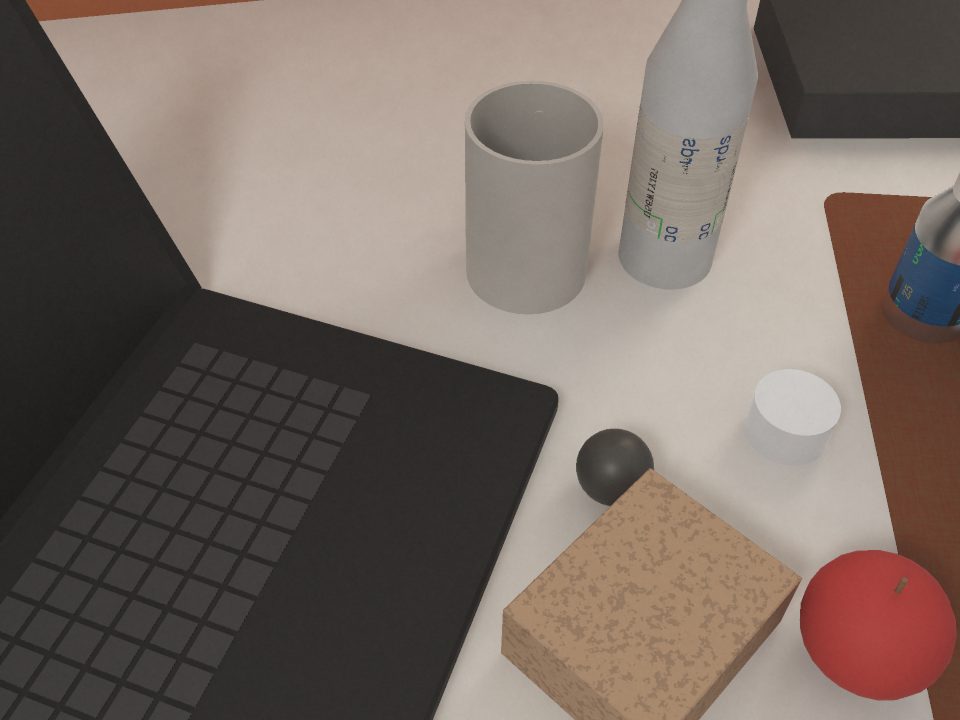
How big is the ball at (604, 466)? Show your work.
Actual size ≈ 3.8 cm
Endpoints: (582, 486), (639, 438)
Apparent size = √((639 - 582)² + (486 - 438)²) = 75 px
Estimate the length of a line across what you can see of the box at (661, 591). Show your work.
Actual size ≈ 11.1 cm
Endpoints: (563, 709), (721, 520)
Apparent size = √((721 - 563)² + (709 - 520)²) = 246 px
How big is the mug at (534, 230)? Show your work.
Actual size ≈ 13.5 cm
Endpoints: (534, 81), (534, 313)
Apparent size = 313 - 81 = 232 px
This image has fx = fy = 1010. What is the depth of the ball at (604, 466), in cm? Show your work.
Distance from the camera = focal length × actual size / apparent size = 1010 × 3.8 / 75 = 51.2 cm
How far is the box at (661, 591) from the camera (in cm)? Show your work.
Distance from the camera = focal length × actual size / apparent size = 1010 × 11.1 / 246 = 45.6 cm
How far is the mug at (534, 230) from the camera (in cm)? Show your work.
Distance from the camera = focal length × actual size / apparent size = 1010 × 13.5 / 232 = 58.8 cm
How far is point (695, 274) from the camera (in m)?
0.625
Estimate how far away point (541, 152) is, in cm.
61.2
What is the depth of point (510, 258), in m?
0.582
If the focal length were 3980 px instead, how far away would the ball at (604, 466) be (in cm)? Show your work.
Distance from the camera = focal length × actual size / apparent size = 3980 × 3.8 / 75 = 201.7 cm
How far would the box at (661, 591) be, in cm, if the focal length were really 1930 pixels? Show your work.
Distance from the camera = focal length × actual size / apparent size = 1930 × 11.1 / 246 = 87.1 cm
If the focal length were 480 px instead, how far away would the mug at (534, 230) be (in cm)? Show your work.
Distance from the camera = focal length × actual size / apparent size = 480 × 13.5 / 232 = 27.9 cm
